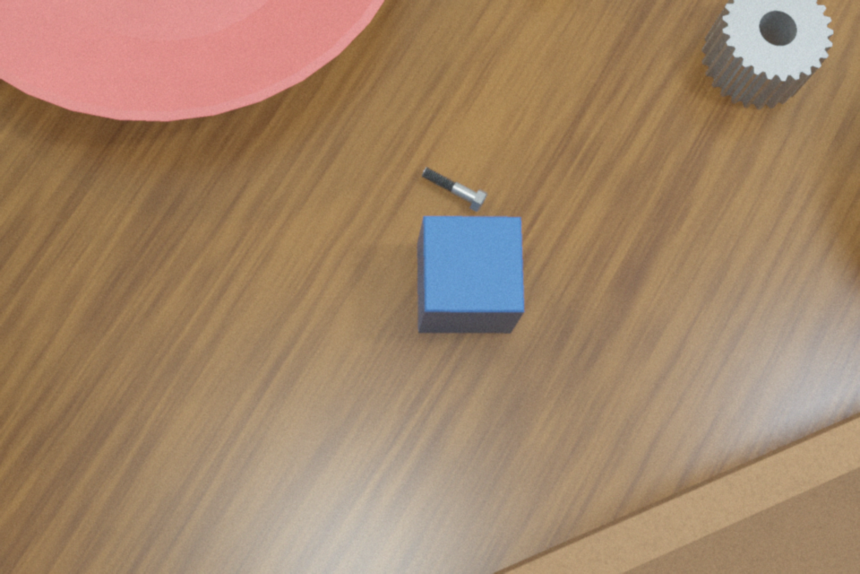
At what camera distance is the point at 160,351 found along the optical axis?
0.374 m

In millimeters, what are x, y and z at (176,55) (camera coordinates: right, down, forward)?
(-78, -72, 391)

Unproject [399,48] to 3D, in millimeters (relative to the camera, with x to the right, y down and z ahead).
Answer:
(-10, -76, 405)

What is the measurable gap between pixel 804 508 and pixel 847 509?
0.042 feet

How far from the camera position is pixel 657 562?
366 millimetres

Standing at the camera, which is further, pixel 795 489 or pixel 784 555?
pixel 784 555

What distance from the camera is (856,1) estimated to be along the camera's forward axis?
42.2 cm

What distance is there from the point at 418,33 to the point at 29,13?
0.121 m

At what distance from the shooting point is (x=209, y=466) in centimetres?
36.7

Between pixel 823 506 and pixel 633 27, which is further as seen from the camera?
pixel 633 27

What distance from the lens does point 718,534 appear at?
1.214 feet

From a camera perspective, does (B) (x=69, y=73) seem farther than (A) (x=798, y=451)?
Yes

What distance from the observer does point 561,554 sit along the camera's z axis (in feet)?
0.963

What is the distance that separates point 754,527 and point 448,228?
0.126 m

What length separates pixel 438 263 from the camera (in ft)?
1.175

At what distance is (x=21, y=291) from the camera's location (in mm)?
376

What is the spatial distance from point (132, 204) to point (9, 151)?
0.135 ft
